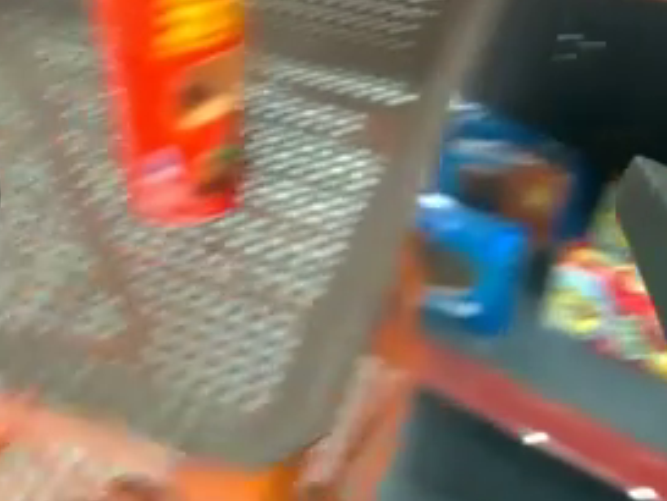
Please report how much more distance separates the camera from pixel (301,13) than from pixel (235,189). Report lengths in cm. Roughly is fine.
approximately 7 cm
What's the z-distance of pixel (318,142) from the camera? Report lengths in cm. Roughly is fine.
approximately 43 cm
So how far away from us is pixel (81,150) in this picture? Report lengths in cm. Roughly is fine.
approximately 43 cm
the camera and pixel (255,257) more than 50 cm apart?
no
Determine whether pixel (40,6) is positioned at a distance of less than 23 cm from the camera.
no
What's the depth to pixel (101,189)? Report lengths in cm. Roughly is fine.
approximately 41 cm
